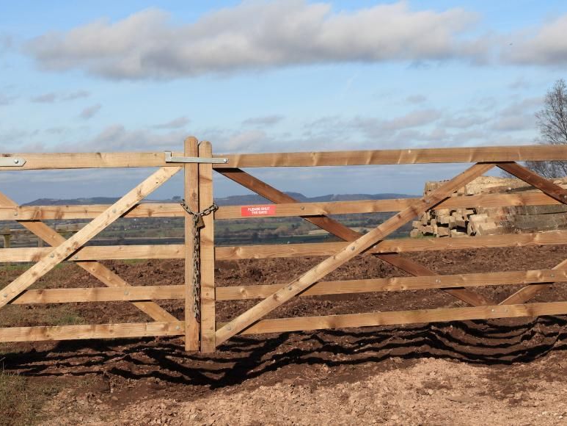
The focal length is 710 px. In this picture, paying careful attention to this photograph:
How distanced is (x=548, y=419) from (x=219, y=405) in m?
2.57

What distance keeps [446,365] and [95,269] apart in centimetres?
356

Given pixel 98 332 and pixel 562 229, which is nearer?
pixel 98 332

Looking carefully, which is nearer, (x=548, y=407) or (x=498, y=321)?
(x=548, y=407)

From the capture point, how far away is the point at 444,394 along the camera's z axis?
578cm

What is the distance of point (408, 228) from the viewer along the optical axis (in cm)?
2775

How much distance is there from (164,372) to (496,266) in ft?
24.7

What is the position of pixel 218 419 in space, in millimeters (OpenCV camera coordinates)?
(-499, 1596, 5511)

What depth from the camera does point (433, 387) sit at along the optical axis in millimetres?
5945

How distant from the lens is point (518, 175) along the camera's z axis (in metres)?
6.49

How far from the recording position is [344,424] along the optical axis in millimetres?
5222

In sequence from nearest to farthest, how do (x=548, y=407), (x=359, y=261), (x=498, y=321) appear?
(x=548, y=407) → (x=498, y=321) → (x=359, y=261)

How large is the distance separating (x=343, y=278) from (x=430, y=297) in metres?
2.99

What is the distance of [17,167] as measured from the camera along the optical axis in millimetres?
6343

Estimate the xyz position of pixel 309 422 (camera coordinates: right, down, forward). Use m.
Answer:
(0.20, 1.58, 5.33)

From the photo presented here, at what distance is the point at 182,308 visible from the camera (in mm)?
9994

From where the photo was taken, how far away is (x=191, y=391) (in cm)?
650

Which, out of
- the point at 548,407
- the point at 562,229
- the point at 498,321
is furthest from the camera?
the point at 562,229

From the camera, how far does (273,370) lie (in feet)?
22.2

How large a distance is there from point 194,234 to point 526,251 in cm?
999

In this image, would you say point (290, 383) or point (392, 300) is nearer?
point (290, 383)

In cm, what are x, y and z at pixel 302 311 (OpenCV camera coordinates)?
(25, 128, 916)

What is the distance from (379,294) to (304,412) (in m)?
4.69
